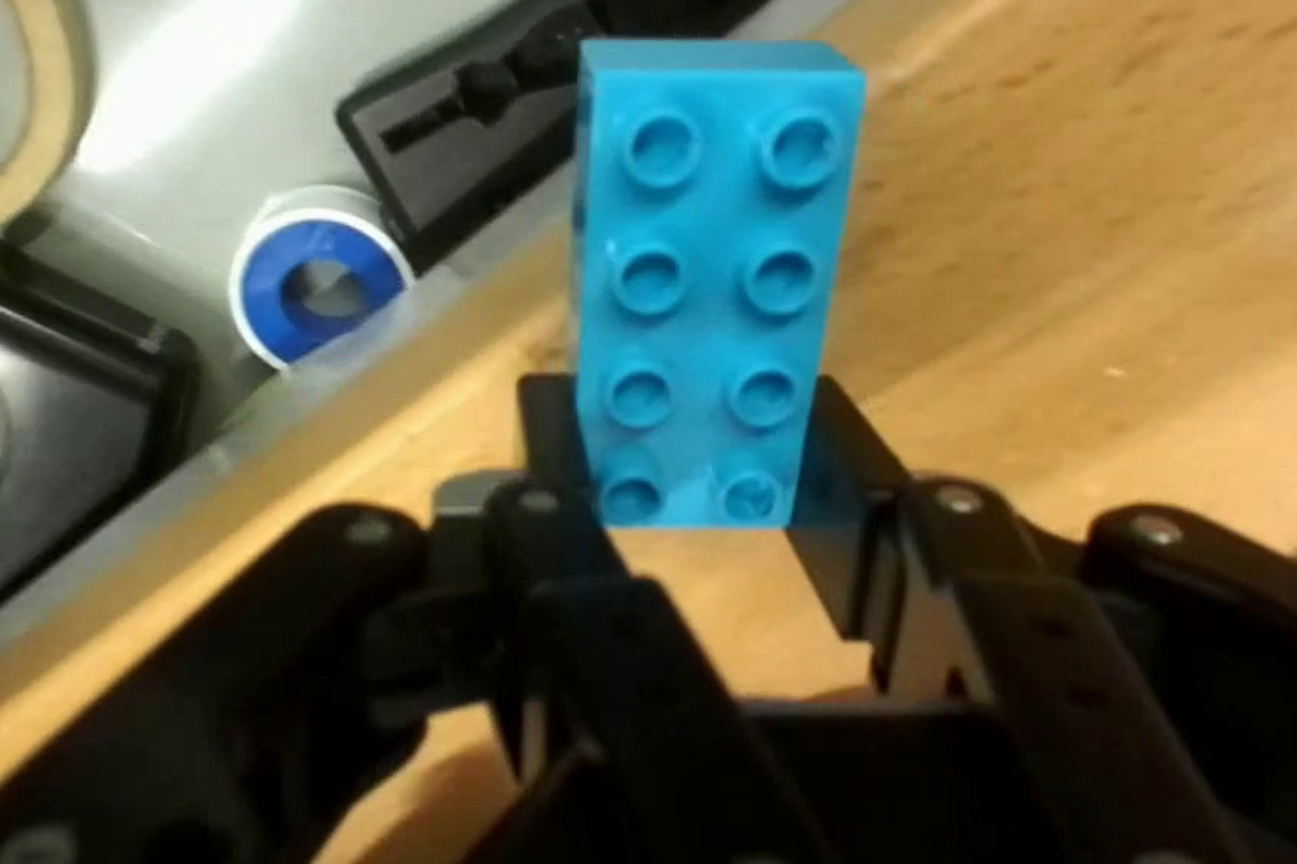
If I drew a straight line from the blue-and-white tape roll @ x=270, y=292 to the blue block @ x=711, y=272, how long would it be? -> 19.1 cm.
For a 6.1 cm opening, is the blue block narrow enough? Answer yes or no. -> Yes.
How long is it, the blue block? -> 6.6 cm.
